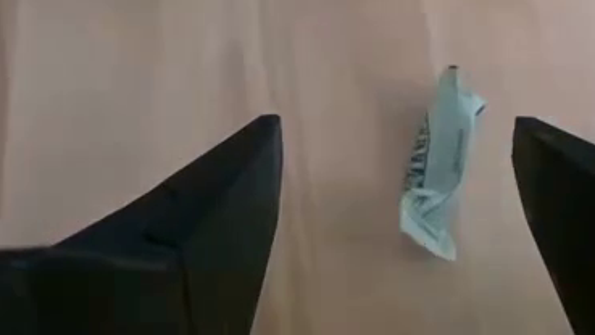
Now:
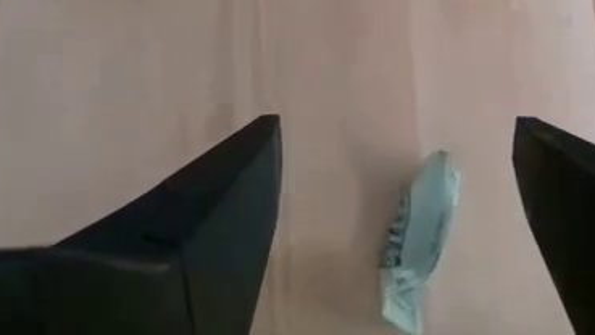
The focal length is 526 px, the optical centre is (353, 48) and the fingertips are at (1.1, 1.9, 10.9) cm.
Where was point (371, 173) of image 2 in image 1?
[387, 102]
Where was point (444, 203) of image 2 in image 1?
[462, 121]
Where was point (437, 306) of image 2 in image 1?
[472, 232]
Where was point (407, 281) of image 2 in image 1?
[430, 199]
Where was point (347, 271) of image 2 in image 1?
[371, 199]
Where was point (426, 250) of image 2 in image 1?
[448, 168]
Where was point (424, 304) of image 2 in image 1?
[457, 230]
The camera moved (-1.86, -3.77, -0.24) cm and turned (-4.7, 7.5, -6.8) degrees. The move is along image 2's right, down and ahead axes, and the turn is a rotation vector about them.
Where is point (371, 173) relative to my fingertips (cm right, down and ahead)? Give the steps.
Same point in image 1: (387, 102)
Lens distortion: small
Without the rotation = (387, 102) rotated by (4.7, -7.5, 6.8) degrees = (314, 58)
Disparity in y = 58 - 173 = -115 px
Pixels from centre = 58 - 48 = 10 px
Depth = (focal length * move down - pixels from centre * move ahead) / disparity = (526 * (-3.77) - 10 * (-0.24)) / (-115) = (-1983.02 - (-2.4)) / (-115) = -1980.62 / (-115) = 17.2 cm
Right of the camera = (x - centre x) * depth / focal length = (371 - 353) * 17.2 / 526 = 0.6 cm
Down from the camera = (y - centre y) * depth / focal length = (173 - 48) * 17.2 / 526 = 4.1 cm
From the fingertips = (right, down, depth) - fingertips = (0.6, 4.1, 17.2) - (1.1, 1.9, 10.9) = (-0.5, 2.2, 6.3) cm
Between the fingers? no
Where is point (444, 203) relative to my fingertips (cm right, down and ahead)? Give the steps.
Same point in image 1: (462, 121)
Lens distortion: small
Without the rotation = (462, 121) rotated by (4.7, -7.5, 6.8) degrees = (385, 85)
Disparity in y = 85 - 203 = -118 px
Pixels from centre = 85 - 48 = 37 px
Depth = (focal length * move down - pixels from centre * move ahead) / disparity = (526 * (-3.77) - 37 * (-0.24)) / (-118) = (-1983.02 - (-8.88)) / (-118) = -1974.14 / (-118) = 16.7 cm
Right of the camera = (x - centre x) * depth / focal length = (444 - 353) * 16.7 / 526 = 2.9 cm
Down from the camera = (y - centre y) * depth / focal length = (203 - 48) * 16.7 / 526 = 4.9 cm
From the fingertips = (right, down, depth) - fingertips = (2.9, 4.9, 16.7) - (1.1, 1.9, 10.9) = (1.8, 3.0, 5.8) cm
Between the fingers? no
